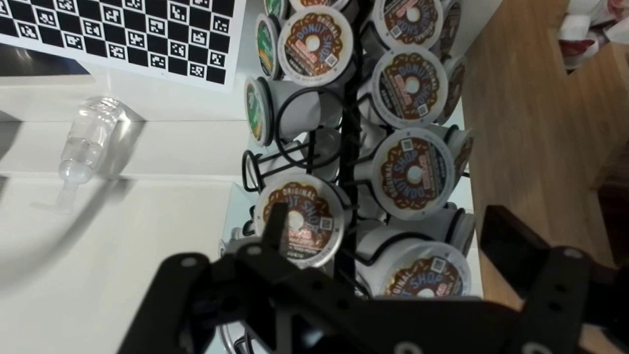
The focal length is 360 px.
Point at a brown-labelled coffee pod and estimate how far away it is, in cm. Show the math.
Location: (315, 231)
Opposite edges: (264, 188), (339, 245)
Size in the image = √((339 − 264)² + (245 − 188)²) = 94 px
True size ≈ 4.9 cm
Distance = focal length × true size / size in the image = 360 × 4.9 / 94 = 18.8 cm
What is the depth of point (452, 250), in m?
0.17
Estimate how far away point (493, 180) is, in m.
0.34
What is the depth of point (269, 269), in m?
0.10
